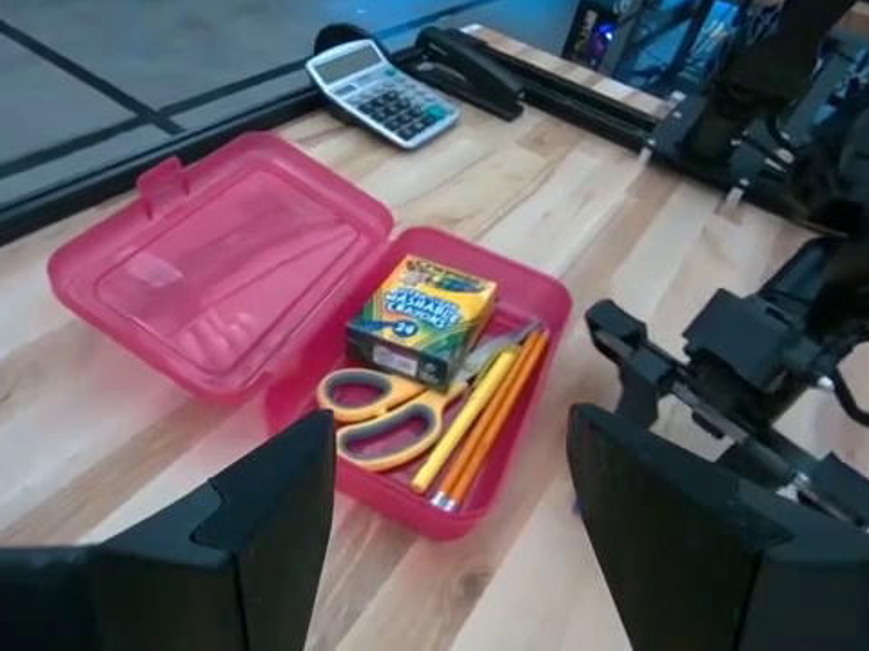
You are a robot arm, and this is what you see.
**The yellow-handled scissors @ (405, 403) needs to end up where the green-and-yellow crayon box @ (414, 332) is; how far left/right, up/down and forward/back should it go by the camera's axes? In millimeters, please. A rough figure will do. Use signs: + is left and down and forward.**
(-6, -45, +3)

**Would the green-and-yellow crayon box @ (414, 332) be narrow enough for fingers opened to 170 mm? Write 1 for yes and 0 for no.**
1

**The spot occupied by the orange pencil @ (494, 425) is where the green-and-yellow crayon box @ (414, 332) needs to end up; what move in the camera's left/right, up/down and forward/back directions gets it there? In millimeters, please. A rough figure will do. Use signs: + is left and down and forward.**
(-50, +58, -9)

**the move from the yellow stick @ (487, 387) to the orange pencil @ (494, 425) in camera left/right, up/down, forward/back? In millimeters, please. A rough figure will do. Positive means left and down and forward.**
(-2, +22, -16)

